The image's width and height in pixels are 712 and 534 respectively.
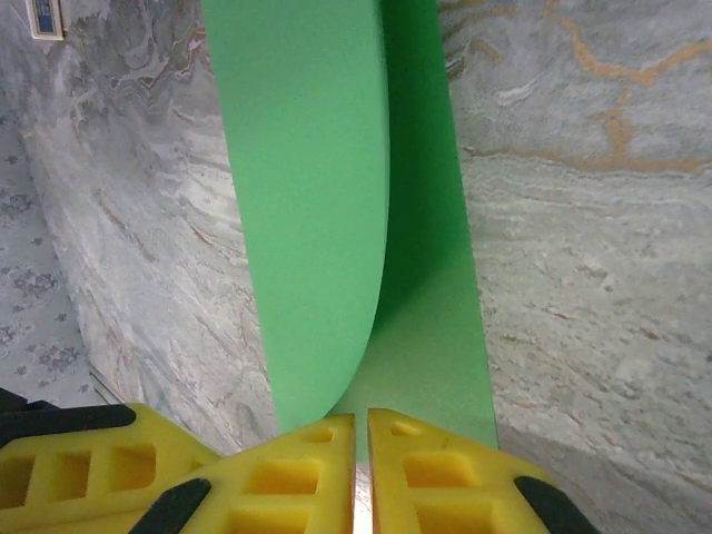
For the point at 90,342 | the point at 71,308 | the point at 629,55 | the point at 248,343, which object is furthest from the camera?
the point at 71,308

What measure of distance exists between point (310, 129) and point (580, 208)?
0.257 feet

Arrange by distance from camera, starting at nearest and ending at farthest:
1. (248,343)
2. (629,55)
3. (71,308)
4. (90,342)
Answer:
(629,55), (248,343), (90,342), (71,308)

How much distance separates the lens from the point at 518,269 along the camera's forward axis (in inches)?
3.77

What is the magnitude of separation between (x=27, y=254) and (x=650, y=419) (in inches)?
28.79

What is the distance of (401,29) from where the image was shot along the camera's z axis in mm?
101

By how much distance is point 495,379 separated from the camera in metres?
0.108

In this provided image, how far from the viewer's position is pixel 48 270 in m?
0.616

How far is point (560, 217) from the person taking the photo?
86mm

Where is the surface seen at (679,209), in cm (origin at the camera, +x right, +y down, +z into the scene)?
(5.3, -1.0, 7.1)

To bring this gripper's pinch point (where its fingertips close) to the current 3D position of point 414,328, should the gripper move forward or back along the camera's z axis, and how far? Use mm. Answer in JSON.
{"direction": "forward", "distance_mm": 30}

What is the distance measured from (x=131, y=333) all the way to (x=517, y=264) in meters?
0.383

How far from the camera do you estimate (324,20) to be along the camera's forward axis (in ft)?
0.370

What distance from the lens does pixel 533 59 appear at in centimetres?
8.2

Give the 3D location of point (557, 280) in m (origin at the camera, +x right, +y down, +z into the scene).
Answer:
(0.042, 0.003, 0.090)

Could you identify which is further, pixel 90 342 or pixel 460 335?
pixel 90 342

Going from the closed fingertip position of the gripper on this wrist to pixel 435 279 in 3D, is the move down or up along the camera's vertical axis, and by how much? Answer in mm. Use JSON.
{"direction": "up", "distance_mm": 32}

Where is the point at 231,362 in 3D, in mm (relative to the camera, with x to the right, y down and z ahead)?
(-67, 51, 232)

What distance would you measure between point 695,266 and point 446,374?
0.064 meters

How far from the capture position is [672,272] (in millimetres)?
74

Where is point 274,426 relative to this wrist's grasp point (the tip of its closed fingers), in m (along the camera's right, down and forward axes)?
(-0.042, 0.043, 0.120)

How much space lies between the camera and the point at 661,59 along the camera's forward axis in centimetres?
6.8

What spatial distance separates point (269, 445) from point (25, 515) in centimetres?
5.9

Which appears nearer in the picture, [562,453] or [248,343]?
[562,453]

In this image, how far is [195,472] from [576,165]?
0.280 feet

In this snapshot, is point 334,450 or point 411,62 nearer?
point 334,450

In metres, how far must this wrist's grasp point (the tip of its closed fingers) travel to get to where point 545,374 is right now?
0.043
